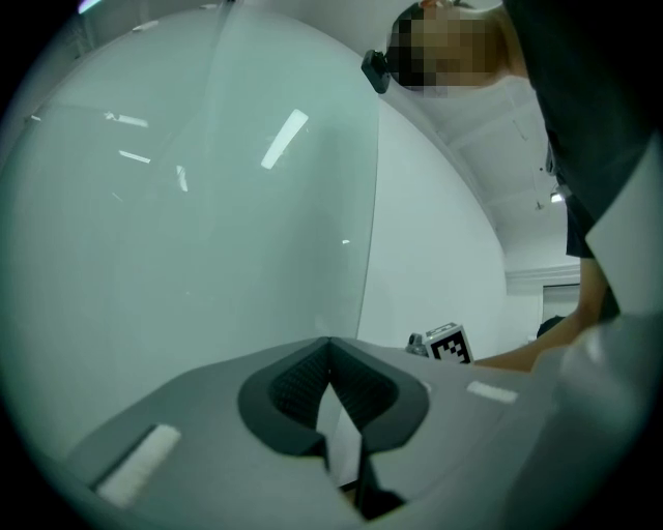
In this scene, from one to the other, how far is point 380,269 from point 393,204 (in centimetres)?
24.7

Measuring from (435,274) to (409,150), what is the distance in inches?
24.74

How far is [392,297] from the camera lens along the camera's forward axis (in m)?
0.459

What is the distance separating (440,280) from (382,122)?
803 mm

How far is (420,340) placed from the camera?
0.762 ft

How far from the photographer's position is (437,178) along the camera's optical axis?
28.89 inches

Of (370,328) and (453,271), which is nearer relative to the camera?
(370,328)

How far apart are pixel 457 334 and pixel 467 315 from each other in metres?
0.857

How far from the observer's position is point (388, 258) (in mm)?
472

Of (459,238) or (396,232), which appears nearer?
(396,232)

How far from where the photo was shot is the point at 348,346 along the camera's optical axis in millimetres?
91

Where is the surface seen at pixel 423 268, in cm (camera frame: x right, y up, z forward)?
(35.1, -1.8, 54.1)

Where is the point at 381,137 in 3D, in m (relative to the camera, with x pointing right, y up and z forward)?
(0.227, 0.563, 0.562)

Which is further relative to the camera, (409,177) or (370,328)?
(409,177)

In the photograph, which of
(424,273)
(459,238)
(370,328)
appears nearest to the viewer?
(370,328)

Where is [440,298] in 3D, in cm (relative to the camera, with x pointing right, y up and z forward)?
(47.9, -15.2, 58.9)

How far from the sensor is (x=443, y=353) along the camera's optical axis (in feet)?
0.581

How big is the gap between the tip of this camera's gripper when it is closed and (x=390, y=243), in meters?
0.430

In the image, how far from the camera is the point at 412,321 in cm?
49.2

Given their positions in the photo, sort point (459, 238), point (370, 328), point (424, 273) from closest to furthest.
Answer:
1. point (370, 328)
2. point (424, 273)
3. point (459, 238)

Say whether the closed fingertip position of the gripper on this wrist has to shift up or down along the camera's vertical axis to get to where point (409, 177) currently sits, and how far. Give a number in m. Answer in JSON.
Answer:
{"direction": "up", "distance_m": 0.432}

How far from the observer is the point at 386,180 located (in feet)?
1.710

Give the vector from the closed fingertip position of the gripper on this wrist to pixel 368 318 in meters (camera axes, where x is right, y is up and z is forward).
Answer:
(0.098, -0.100, 0.309)

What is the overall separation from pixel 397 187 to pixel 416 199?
0.122 m

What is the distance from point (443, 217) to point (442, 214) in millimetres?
17

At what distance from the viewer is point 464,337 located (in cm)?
18.1
